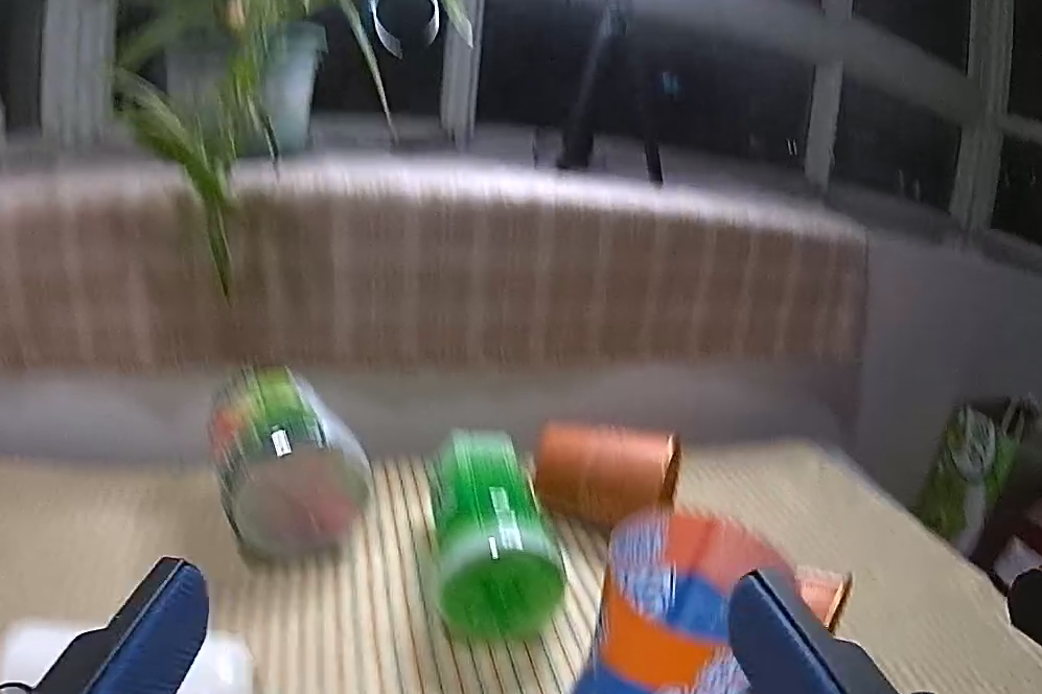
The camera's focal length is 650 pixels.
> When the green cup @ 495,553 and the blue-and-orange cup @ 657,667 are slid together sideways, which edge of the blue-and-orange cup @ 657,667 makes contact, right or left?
Left
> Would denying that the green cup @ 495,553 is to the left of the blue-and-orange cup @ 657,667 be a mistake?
Yes
